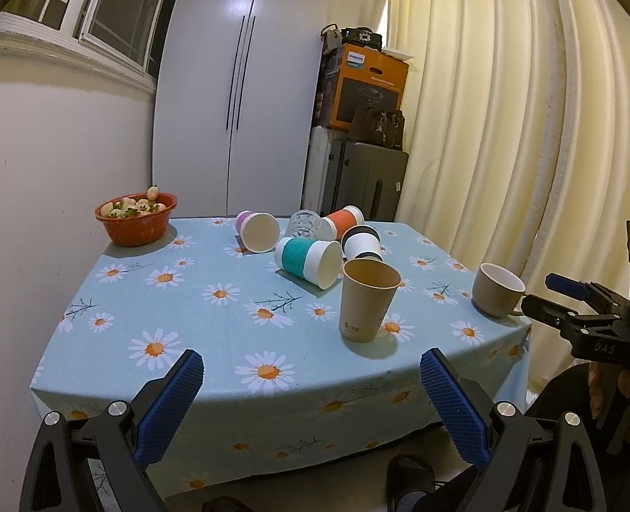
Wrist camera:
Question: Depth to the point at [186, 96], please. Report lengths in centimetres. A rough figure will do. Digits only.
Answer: 131

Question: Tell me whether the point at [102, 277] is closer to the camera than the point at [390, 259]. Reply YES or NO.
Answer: YES.

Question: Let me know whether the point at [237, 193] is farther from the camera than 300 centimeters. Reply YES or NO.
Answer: NO.

